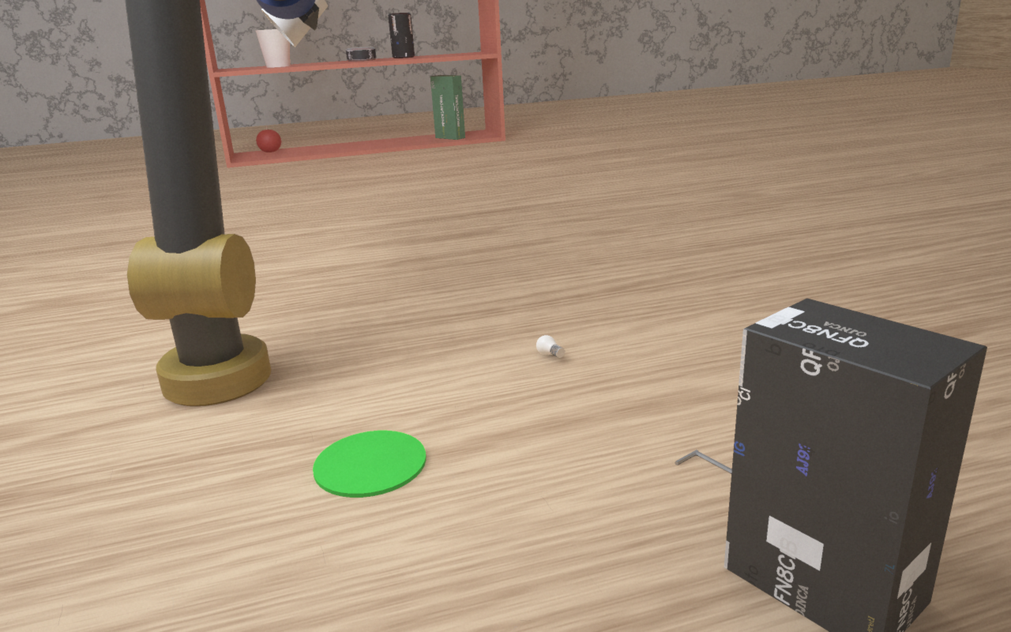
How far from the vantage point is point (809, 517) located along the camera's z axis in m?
0.42

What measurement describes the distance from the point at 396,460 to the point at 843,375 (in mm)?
368

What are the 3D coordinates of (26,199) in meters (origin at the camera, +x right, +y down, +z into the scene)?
(-1.139, -0.277, 1.732)

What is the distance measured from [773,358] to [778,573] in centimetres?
14.2

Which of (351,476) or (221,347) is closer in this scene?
(351,476)

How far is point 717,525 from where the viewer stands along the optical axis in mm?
523

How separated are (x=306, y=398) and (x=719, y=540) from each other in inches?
16.64

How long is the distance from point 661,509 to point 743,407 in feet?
0.47

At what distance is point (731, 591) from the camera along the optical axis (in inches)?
18.27

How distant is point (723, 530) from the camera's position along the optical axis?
0.52 m

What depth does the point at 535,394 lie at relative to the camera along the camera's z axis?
0.72 m

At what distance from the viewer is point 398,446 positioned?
63.4cm

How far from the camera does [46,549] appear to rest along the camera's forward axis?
53.6 centimetres

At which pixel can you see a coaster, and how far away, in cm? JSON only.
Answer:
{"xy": [369, 464], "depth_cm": 61.1}

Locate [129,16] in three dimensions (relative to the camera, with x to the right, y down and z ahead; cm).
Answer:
(-34.4, -27.4, 66.6)

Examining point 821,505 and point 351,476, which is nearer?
point 821,505

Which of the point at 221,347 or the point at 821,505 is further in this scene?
the point at 221,347

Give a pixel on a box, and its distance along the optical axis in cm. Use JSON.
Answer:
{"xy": [847, 462], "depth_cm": 38.8}

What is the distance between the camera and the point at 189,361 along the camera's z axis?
734mm
